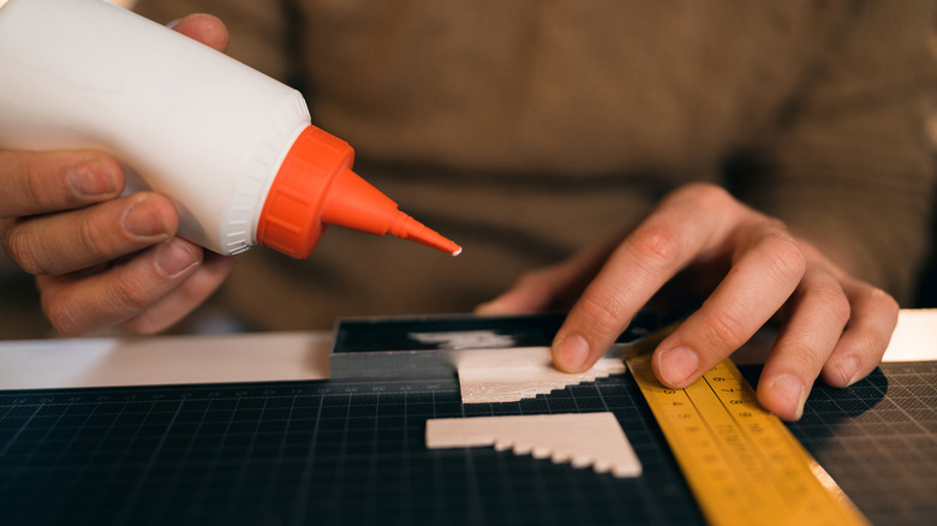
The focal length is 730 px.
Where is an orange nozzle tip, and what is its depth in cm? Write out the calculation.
Pixel: (421, 234)
Endpoints: (393, 221), (461, 252)
Size in pixels = sqrt((461 - 393)^2 + (252 - 221)^2) = 75 px
Physical size: about 2.7 cm
Distance = focal length * physical size / size in pixels = 730 * 2.7 / 75 = 26.3 cm
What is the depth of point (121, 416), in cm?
27.4
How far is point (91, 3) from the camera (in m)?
0.24
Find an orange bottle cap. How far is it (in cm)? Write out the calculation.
Pixel: (329, 201)
Endpoints: (272, 186), (459, 246)
Size in pixels = sqrt((459 - 272)^2 + (246 - 186)^2) = 196 px
Physical size: about 6.5 cm
Distance = focal length * physical size / size in pixels = 730 * 6.5 / 196 = 24.2 cm
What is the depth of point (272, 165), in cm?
23.4
